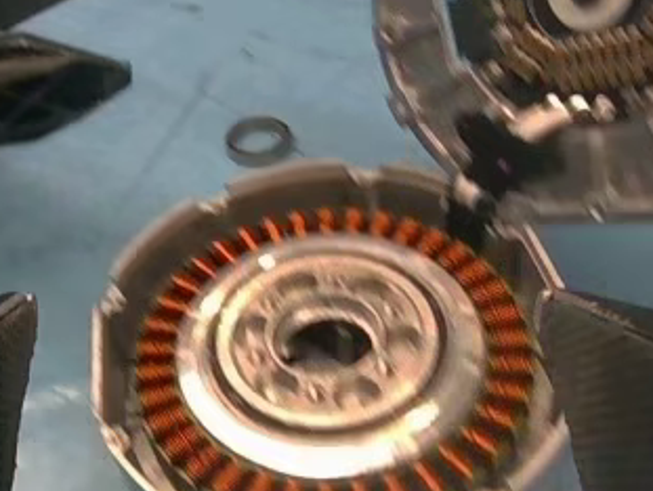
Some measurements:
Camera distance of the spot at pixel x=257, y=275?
Somewhere near 6.9 inches.
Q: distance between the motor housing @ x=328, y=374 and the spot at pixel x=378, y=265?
1.1 inches
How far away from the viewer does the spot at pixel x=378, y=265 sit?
I'd estimate 6.8 inches.
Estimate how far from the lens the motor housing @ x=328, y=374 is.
It's 6.3 inches away.
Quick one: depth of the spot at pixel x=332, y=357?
It's roughly 6.6 inches from the lens.
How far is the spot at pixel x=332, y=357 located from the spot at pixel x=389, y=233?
I get 1.2 inches.
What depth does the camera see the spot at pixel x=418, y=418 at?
The camera is 6.1 inches from the spot at pixel x=418, y=418.
